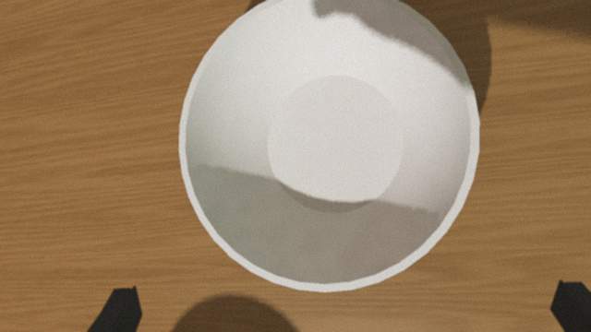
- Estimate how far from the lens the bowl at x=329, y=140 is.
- About 21.3 centimeters from the camera.
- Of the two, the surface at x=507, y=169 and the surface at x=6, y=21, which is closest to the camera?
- The surface at x=507, y=169 is closest.
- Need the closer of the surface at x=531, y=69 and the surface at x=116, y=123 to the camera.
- Looks like the surface at x=531, y=69.
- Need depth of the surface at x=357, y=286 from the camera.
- The surface at x=357, y=286 sits about 17.4 centimeters away.
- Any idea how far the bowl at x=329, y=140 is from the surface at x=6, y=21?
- 21.1 centimeters or so.
